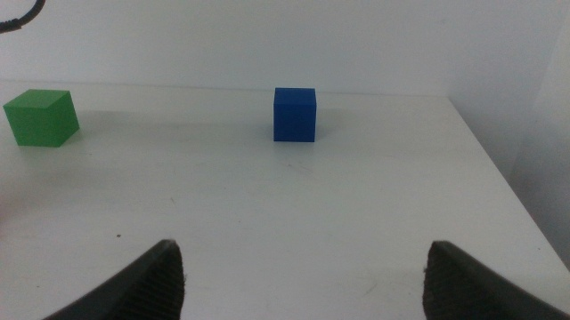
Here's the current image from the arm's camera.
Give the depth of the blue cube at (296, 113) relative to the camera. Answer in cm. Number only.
47.2

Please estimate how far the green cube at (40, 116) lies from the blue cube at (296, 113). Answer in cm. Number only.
28.9

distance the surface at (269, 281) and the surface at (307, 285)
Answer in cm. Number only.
2.9

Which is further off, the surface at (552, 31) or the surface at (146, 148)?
surface at (552, 31)

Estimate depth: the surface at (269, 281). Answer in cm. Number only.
30.6

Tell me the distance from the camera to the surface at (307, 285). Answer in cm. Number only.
30.3

